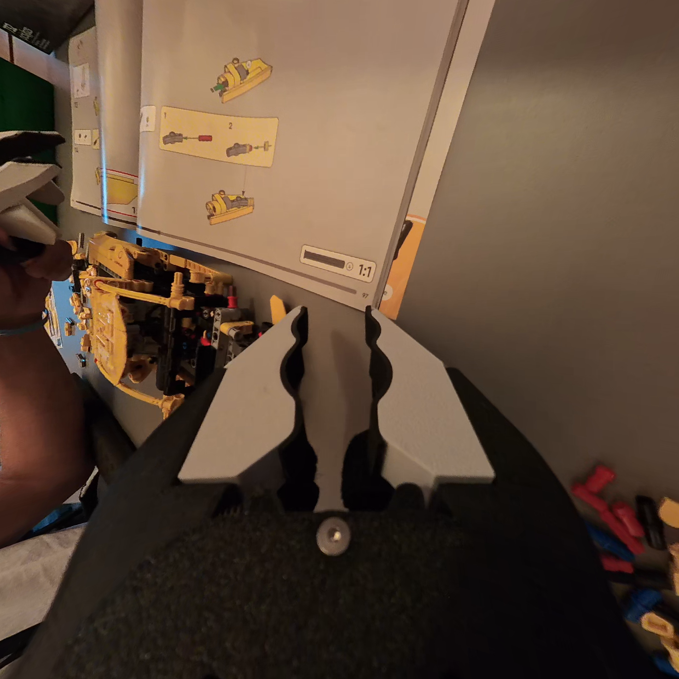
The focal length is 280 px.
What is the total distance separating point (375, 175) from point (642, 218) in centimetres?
10.6

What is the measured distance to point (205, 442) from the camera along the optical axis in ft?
0.23

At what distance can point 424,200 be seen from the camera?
5.26 inches

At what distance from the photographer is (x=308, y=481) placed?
0.648 ft

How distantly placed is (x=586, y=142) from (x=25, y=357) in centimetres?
53.3

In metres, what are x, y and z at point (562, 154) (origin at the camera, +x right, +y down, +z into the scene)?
(0.082, -0.068, 0.104)

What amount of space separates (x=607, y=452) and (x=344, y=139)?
0.18 m

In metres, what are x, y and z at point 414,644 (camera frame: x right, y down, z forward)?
(0.010, 0.041, 0.039)

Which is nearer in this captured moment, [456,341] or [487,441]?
[487,441]

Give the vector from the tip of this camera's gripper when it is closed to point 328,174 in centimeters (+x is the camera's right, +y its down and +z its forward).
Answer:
(-0.5, -7.8, 0.9)

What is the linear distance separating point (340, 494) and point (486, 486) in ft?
0.47

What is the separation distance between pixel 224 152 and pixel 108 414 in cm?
41.7

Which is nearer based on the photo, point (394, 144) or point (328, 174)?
point (394, 144)

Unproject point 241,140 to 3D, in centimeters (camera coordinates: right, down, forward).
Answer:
(-6.7, -13.5, 19.3)

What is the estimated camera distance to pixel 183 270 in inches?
10.36

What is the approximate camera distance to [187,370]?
253mm

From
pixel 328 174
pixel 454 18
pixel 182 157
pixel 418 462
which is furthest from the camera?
pixel 182 157

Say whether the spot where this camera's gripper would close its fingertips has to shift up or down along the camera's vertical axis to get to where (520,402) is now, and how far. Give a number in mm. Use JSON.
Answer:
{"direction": "down", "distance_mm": 42}

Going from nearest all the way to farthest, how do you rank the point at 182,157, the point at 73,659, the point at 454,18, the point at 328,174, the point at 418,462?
the point at 73,659, the point at 418,462, the point at 454,18, the point at 328,174, the point at 182,157

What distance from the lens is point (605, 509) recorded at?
105 millimetres

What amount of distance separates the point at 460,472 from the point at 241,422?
5.5 centimetres

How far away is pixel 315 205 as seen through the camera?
0.555 feet

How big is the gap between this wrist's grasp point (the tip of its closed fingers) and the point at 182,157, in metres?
0.18

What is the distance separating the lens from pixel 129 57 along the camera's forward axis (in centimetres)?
22.7

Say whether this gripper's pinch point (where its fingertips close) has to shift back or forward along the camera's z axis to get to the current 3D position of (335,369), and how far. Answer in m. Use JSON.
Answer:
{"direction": "forward", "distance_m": 0.024}

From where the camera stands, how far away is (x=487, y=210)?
12.0cm

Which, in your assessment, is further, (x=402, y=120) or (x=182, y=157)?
(x=182, y=157)
